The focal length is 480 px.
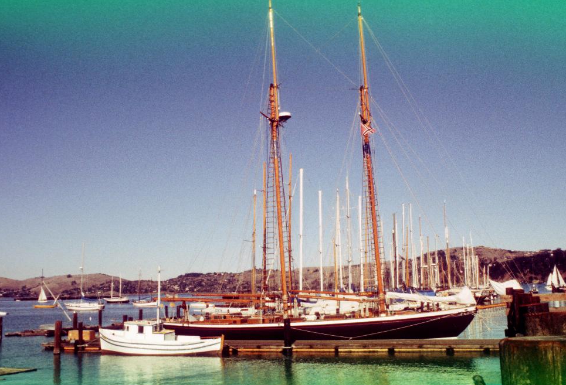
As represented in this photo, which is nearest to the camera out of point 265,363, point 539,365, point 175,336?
point 539,365

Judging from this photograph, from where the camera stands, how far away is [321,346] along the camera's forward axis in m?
36.9

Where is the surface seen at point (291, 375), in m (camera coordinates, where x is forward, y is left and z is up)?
(30.45, -0.55, -11.73)

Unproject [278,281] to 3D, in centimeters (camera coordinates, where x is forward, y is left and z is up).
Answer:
(6534, 59, -1227)

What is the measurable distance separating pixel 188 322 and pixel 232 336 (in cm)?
592

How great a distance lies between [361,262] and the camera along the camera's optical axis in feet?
216

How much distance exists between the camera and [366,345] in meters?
36.1

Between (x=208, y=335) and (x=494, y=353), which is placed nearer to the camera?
(x=494, y=353)

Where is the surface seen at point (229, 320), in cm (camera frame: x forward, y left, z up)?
(4757, 536, -1289)

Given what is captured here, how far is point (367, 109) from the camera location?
4555 cm

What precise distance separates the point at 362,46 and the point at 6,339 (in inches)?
2262

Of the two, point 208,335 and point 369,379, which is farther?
point 208,335

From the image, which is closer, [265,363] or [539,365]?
[539,365]

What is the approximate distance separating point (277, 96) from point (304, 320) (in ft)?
72.7

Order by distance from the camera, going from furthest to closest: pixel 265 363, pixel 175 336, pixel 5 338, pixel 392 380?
pixel 5 338, pixel 175 336, pixel 265 363, pixel 392 380

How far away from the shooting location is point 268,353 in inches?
1515

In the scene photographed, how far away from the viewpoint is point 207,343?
3979cm

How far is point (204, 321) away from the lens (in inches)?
1927

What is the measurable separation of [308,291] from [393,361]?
40.2 ft

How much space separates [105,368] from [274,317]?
15.8 m

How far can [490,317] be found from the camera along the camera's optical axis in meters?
73.5

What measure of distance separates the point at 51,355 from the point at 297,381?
2886 centimetres

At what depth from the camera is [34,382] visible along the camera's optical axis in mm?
32318
